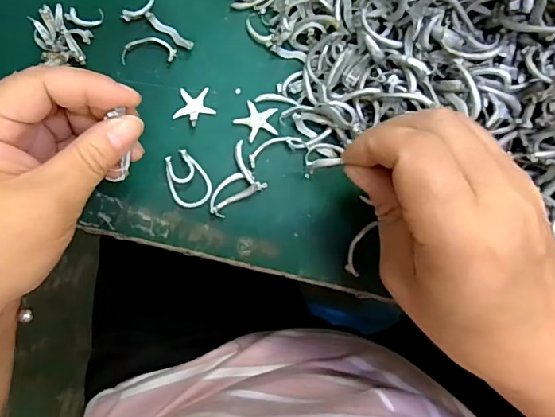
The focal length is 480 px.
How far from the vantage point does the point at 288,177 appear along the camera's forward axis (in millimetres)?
275

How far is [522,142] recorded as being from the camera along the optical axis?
0.864 feet

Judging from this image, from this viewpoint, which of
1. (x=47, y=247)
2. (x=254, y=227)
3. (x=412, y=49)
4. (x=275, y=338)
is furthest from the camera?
(x=275, y=338)

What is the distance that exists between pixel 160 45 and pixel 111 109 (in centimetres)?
8.7

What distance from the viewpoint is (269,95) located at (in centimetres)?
27.1

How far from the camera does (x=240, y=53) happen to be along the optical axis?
0.888 ft

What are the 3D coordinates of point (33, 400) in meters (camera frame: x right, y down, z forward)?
(-0.524, 0.407, 0.994)

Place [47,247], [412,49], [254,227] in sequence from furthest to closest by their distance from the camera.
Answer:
[254,227] → [412,49] → [47,247]

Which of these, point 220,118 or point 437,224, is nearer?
point 437,224

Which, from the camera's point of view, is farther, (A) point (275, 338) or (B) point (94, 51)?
(A) point (275, 338)

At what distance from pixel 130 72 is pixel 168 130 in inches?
1.63

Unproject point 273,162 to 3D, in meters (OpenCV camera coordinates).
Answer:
(-0.004, -0.027, 0.274)

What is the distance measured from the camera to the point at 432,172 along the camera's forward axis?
189mm

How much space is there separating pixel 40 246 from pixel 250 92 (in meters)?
0.15

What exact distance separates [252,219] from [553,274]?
13.6cm

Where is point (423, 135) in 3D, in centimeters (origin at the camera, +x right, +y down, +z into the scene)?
(5.5, -3.0, 19.6)

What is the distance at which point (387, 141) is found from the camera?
0.20m

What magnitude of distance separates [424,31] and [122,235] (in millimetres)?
191

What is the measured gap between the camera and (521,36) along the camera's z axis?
9.74 inches

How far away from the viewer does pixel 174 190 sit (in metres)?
0.27

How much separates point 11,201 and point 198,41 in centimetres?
14.9

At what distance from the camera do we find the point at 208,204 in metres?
0.27

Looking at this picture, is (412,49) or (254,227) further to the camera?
(254,227)
